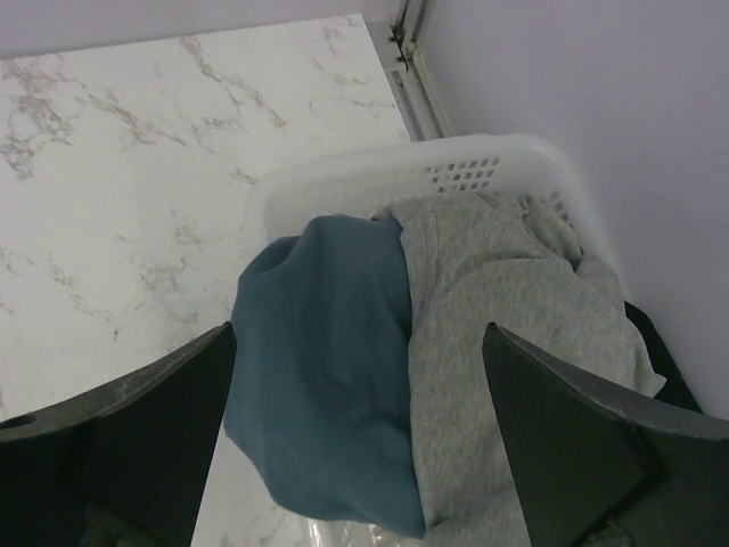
In the image, the sideways direction away from the cloth @ (x=317, y=410) for the gripper is right.
Vertical direction in the photo, the white basket @ (x=353, y=185) to the cloth @ (x=317, y=410): down.
